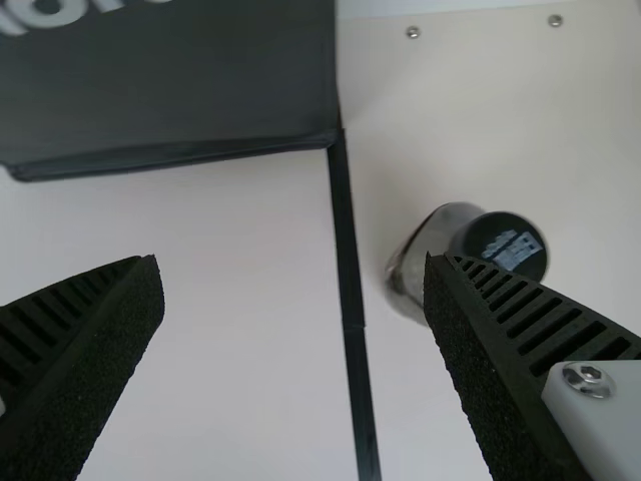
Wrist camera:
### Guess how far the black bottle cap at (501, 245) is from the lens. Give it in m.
0.171 meters

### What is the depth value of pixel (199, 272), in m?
0.338 meters

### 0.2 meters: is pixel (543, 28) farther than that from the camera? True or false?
true

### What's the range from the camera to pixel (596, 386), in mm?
60 millimeters

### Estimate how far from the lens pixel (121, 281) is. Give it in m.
0.098 meters

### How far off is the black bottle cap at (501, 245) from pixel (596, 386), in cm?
11.8 centimeters

